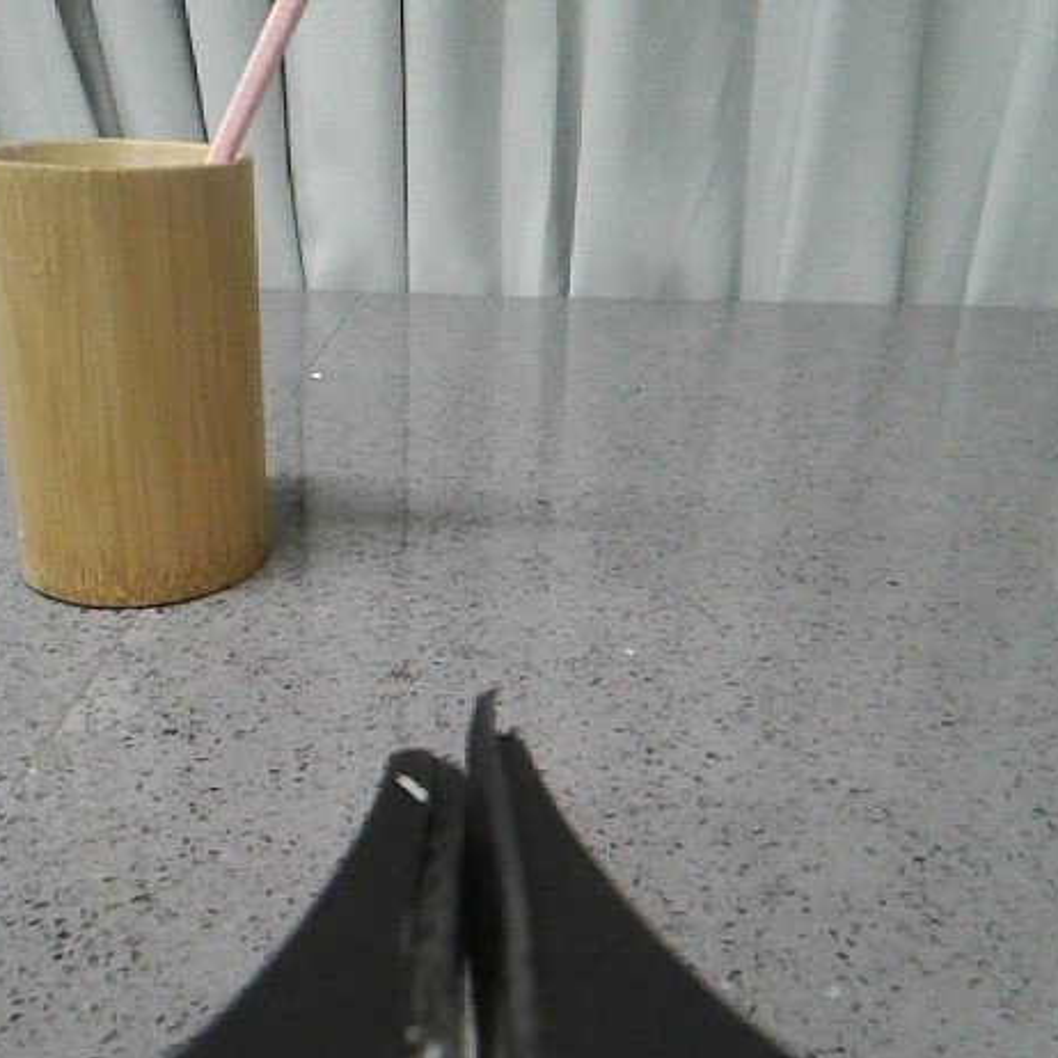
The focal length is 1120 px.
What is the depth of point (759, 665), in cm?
32.0
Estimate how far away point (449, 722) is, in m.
0.293
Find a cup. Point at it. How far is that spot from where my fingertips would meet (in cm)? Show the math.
Where the fingertips would meet: at (468, 832), depth ≈ 11.7 cm
Cup: at (117, 253), depth ≈ 30.5 cm
Ahead = object depth - fingertip depth = 30.5 - 11.7 = 18.8 cm
Right of the fingertips ≈ -9.0 cm
Down from the fingertips ≈ -10.5 cm
Distance = √(ahead² + right² + down²) = √(18.8² + (-9.0)² + (-10.5)²) = 23.3 cm
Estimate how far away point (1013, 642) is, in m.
0.333
